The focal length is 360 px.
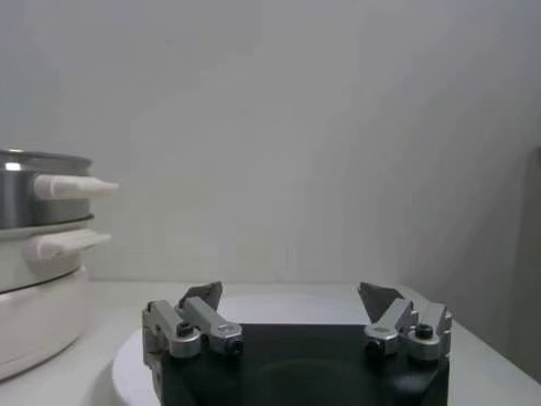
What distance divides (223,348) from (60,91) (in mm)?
735

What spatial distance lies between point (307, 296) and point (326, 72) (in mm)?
417

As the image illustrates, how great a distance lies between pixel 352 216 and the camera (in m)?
0.707

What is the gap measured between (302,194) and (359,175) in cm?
11.7

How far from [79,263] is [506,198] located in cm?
75.1

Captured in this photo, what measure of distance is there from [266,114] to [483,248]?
1.661 ft

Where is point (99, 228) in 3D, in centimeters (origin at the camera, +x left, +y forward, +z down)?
(33.8, 71.6, 5.1)

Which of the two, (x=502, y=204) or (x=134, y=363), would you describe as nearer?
(x=134, y=363)

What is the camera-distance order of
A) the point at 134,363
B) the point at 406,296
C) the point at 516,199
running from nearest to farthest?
the point at 134,363 < the point at 406,296 < the point at 516,199

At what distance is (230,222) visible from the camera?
2.332 ft

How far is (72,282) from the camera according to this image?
409mm

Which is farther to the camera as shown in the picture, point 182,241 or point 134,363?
point 182,241

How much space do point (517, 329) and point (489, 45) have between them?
0.565 meters

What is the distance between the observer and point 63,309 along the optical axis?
0.392m

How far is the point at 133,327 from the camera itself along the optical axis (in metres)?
0.491

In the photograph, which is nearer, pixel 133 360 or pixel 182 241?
pixel 133 360

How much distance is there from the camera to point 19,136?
2.317ft

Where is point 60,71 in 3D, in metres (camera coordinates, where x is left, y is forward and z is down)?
(0.408, 0.700, -0.255)

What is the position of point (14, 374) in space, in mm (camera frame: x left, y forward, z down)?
(257, 362, 172)

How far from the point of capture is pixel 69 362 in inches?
15.29

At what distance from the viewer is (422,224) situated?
2.319 ft

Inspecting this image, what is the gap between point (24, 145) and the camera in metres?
0.707

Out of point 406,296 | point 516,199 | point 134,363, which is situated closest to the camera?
point 134,363
